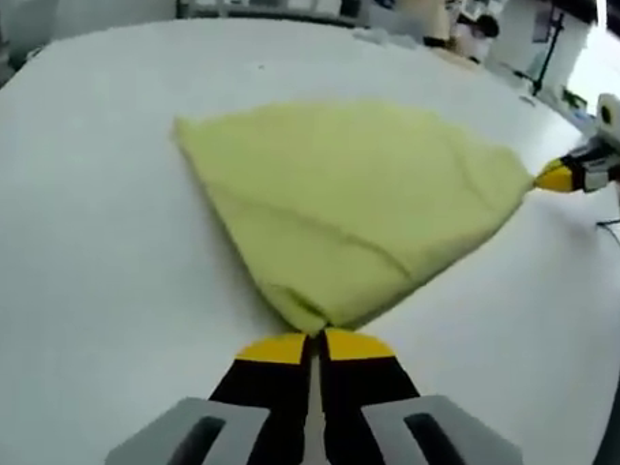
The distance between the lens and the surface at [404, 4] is 119.1 cm.
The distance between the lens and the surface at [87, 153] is 18.5 cm.
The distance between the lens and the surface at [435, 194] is 22.2 cm.
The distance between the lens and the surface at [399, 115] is 33.2 cm.
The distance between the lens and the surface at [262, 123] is 24.8 cm.
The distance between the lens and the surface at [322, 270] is 14.5 cm.
